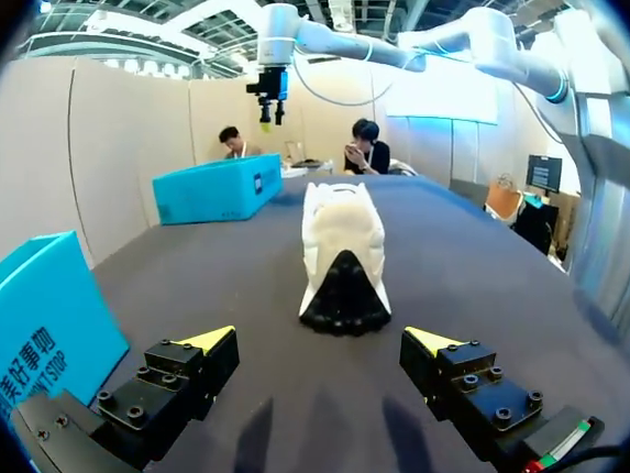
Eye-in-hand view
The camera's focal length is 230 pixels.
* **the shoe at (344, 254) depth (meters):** 0.184
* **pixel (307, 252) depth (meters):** 0.215
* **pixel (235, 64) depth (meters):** 3.524
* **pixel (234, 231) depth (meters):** 0.488
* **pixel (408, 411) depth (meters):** 0.124
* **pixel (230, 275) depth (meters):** 0.321
